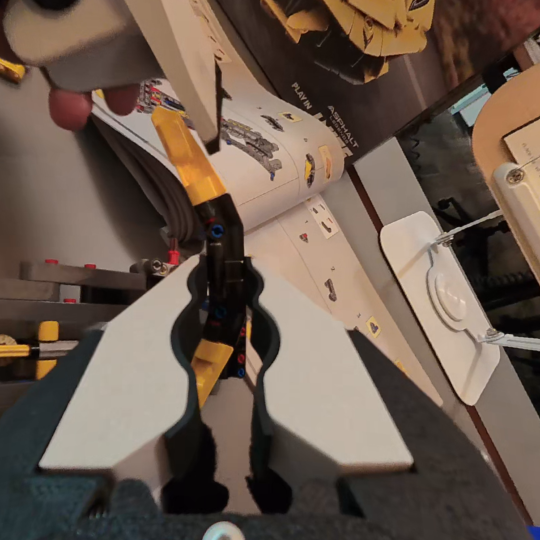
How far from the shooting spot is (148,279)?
0.591 feet

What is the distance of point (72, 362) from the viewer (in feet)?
0.258

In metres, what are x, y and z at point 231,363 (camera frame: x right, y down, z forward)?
(-0.017, 0.042, 0.153)

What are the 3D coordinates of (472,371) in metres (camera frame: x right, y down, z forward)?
(0.238, 0.124, 0.452)

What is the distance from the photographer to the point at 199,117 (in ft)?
0.401

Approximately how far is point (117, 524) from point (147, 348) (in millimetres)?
43

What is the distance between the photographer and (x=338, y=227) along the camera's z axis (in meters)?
0.379

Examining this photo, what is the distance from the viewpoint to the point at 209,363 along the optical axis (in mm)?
142

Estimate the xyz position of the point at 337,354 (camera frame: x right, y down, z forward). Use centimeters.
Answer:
(1.6, 2.1, 8.9)

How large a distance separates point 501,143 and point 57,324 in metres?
0.373

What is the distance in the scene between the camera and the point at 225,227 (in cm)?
13.9

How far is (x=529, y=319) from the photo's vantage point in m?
1.844

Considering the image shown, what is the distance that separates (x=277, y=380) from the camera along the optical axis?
0.259 feet

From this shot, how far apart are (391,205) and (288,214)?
0.676ft

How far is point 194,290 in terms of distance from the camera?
0.111 m

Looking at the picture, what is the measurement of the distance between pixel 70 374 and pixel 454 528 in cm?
7.8
